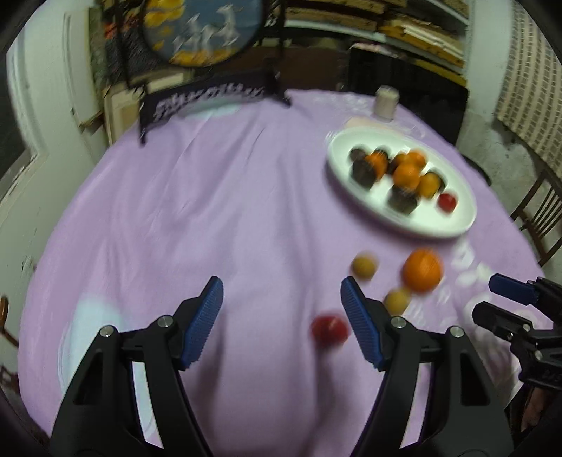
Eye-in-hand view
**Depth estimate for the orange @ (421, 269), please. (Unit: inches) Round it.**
7 in

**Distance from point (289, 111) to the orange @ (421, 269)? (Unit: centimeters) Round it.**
46 cm

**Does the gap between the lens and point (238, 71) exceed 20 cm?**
Yes

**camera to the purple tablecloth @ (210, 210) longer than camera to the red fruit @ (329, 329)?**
Yes

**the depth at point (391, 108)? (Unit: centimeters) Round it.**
47 cm

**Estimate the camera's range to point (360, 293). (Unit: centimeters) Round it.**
10 cm

